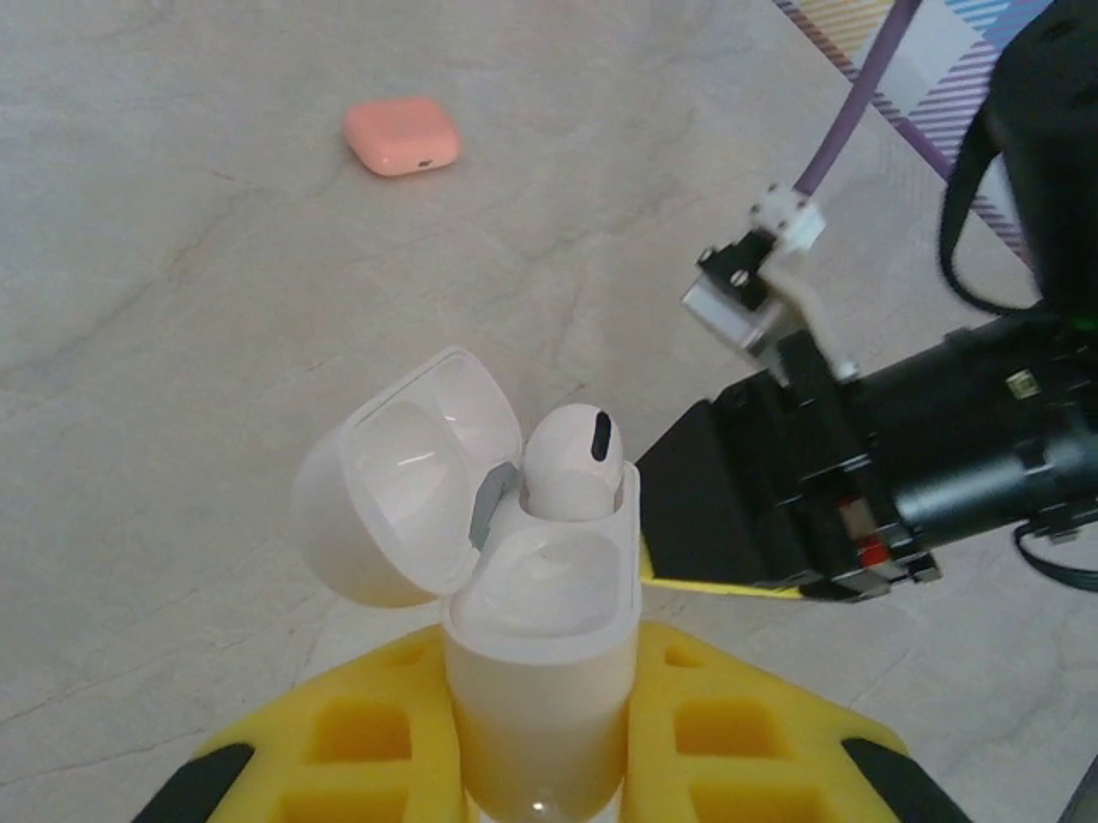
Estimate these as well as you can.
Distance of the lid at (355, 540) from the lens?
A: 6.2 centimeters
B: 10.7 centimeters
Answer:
A
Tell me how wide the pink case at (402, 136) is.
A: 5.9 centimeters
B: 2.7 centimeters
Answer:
A
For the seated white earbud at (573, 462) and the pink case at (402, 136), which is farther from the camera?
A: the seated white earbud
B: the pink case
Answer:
B
